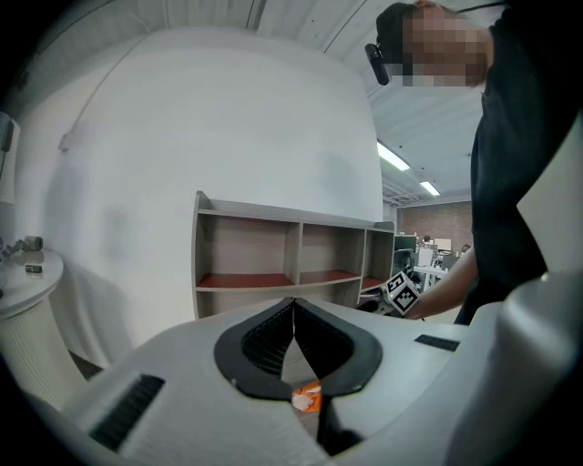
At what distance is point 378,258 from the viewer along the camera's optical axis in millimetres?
732

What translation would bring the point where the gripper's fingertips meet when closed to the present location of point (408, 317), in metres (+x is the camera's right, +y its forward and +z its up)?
(0.299, 0.150, -0.174)

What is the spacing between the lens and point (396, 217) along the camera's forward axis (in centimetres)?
502.5

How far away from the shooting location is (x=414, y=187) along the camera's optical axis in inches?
129.14

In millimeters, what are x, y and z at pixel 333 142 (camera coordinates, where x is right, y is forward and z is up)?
(233, 662, 486)

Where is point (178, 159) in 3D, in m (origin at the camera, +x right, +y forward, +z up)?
(-0.433, 0.404, 0.273)

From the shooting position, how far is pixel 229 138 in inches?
18.64

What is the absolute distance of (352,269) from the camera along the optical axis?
602 millimetres

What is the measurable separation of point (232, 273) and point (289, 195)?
385mm

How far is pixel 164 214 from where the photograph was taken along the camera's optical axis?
0.393 meters

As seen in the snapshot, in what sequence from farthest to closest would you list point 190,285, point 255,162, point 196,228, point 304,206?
point 304,206
point 255,162
point 190,285
point 196,228

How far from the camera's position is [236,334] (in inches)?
2.25

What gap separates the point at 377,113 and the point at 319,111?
1.572 meters

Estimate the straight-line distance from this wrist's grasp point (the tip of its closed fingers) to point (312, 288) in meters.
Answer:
0.558

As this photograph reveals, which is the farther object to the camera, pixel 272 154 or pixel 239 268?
pixel 272 154

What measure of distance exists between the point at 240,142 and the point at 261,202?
27.2 centimetres

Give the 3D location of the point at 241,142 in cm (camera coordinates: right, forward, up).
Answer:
(-20.3, 49.3, 36.5)

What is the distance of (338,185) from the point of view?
0.666m

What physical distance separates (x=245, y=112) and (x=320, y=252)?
0.735m

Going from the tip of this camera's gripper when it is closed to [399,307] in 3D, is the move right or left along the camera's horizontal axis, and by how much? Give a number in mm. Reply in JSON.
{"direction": "right", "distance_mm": 260}

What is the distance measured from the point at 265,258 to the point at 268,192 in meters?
0.261

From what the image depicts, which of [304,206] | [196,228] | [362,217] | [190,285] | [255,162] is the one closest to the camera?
[196,228]

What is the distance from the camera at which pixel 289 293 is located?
570mm

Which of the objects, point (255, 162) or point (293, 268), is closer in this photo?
point (293, 268)

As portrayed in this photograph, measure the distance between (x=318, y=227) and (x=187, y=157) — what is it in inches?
24.41

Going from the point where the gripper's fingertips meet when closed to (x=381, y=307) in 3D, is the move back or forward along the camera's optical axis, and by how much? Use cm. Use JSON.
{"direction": "forward", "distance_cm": 19.7}

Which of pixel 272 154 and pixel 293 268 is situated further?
pixel 272 154
